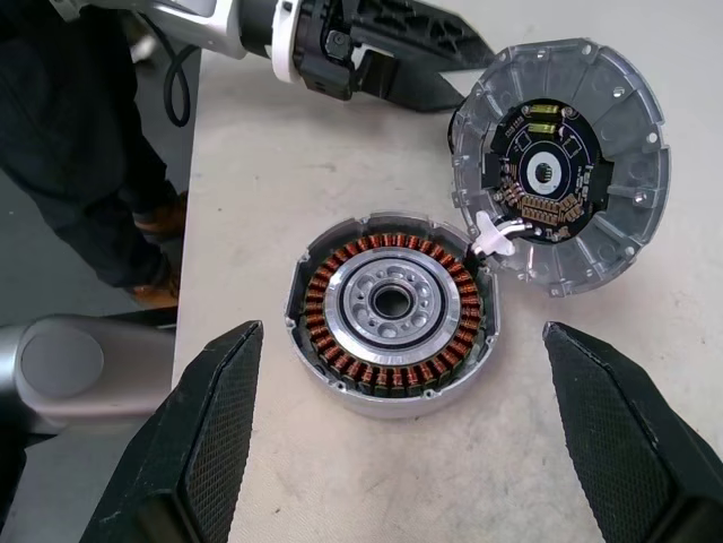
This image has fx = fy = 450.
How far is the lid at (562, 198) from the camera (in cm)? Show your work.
Actual size ≈ 7.9 cm
Edge pixels: (553, 42), (568, 294)
Apparent size = sqrt((568 - 553)^2 + (294 - 42)^2) = 252 px
Distance = focal length * actual size / apparent size = 450 * 7.9 / 252 = 14.1 cm
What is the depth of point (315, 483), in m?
0.172
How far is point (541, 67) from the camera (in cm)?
13.8
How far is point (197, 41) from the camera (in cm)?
25.2
